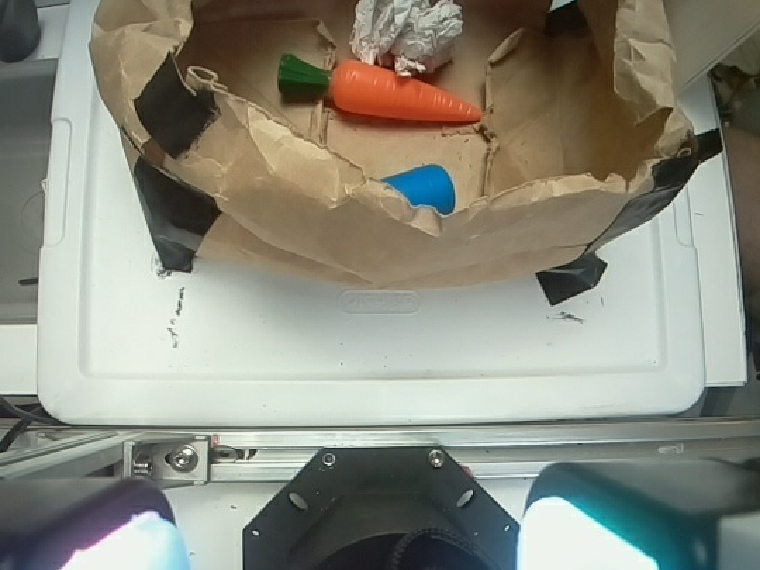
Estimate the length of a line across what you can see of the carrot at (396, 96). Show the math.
Actual size ≈ 12.5 cm
Opposite edges: (278, 69), (480, 116)
Size in pixels = √((480 − 278)² + (116 − 69)²) = 207 px
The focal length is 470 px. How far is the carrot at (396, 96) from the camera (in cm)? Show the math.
Distance = focal length × actual size / size in pixels = 470 × 12.5 / 207 = 28.4 cm
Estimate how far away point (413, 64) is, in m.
0.26
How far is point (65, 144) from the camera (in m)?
0.28
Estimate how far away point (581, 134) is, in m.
0.28
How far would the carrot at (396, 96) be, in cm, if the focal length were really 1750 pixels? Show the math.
Distance = focal length × actual size / size in pixels = 1750 × 12.5 / 207 = 105.7 cm
